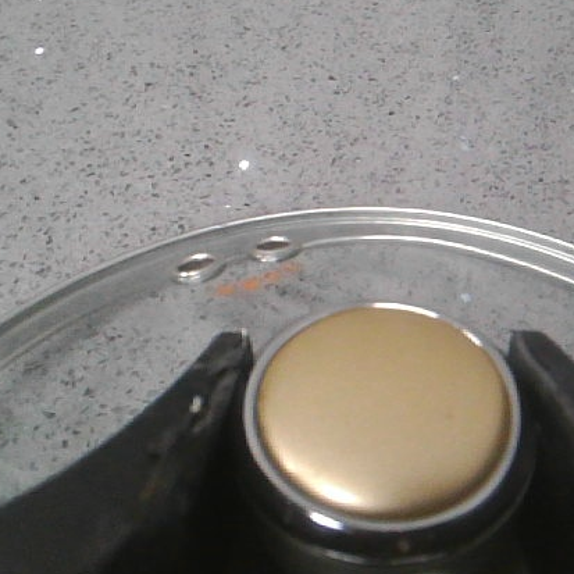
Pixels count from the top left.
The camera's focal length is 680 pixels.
The approach depth from the fingertips to the lid at <52, 380> is about 77 millimetres.
From the hand's current position, the lid at <52, 380> is to the left.
